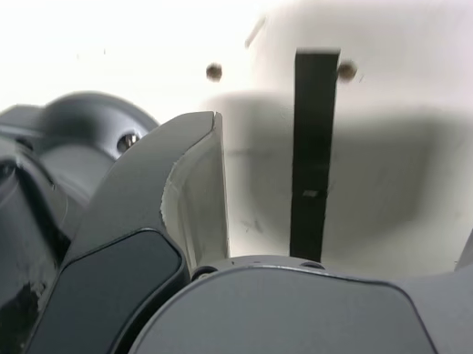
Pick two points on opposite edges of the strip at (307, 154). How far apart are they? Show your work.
Actual span ≈ 2.0 cm
Endpoints: (292, 153), (330, 156)
Apparent span = √((330 - 292)² + (156 - 153)²) = 38 px
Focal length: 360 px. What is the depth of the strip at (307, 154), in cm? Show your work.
Depth = focal length · actual span / apparent span = 360 · 2.0 / 38 = 18.9 cm
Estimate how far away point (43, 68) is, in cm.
20.5
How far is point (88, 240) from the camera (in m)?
0.073
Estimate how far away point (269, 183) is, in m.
0.208
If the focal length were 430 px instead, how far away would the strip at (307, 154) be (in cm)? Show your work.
Depth = focal length · actual span / apparent span = 430 · 2.0 / 38 = 22.6 cm
